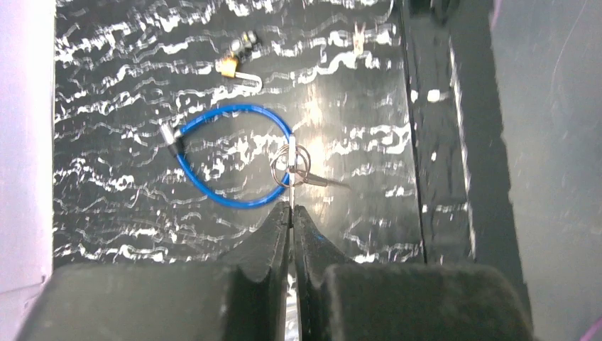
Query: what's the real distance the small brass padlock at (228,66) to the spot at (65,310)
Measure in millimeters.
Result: They're about 547mm apart.
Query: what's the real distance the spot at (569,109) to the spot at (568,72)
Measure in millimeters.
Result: They're about 50mm apart.
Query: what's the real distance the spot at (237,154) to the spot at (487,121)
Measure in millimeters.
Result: They're about 387mm apart.
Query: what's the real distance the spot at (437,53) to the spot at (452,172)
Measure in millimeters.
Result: They're about 180mm apart.
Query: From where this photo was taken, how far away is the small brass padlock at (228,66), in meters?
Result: Maybe 0.532m.
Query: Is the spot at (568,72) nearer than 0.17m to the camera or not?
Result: No.
